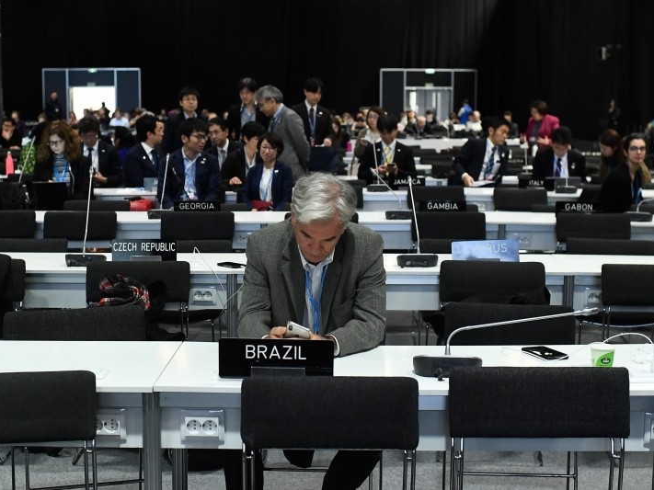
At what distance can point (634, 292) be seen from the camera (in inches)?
179

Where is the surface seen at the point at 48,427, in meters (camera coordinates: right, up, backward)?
(-0.72, -0.47, -2.70)

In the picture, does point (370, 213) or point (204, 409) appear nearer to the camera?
point (204, 409)

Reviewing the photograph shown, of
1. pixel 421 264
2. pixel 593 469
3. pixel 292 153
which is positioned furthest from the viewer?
pixel 292 153

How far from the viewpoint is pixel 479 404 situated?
8.98 feet

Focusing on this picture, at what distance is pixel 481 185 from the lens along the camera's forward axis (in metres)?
9.05

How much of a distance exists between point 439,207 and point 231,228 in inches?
52.5

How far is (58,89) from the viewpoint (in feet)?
77.6

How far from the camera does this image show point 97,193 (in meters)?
8.08

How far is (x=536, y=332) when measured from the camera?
142 inches

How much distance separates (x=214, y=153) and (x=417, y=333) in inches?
163

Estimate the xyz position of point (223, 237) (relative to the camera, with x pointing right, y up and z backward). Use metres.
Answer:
(-0.60, 0.04, -6.06)

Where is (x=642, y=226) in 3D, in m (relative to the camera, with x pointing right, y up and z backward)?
(1.93, 0.11, -6.41)

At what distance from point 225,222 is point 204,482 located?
8.02 ft

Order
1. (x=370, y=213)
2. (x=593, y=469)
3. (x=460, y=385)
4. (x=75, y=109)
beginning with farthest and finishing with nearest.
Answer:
(x=75, y=109) > (x=370, y=213) > (x=593, y=469) > (x=460, y=385)

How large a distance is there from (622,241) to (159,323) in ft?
7.78

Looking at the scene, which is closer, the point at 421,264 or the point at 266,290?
the point at 266,290

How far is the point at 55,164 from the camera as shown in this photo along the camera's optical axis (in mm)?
7762

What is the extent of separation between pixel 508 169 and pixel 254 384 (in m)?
9.64

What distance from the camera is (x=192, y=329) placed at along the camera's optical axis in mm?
6257

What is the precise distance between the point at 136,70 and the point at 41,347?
21182 millimetres

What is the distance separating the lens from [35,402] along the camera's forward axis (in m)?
2.68

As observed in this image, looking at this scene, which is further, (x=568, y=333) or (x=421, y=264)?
(x=421, y=264)
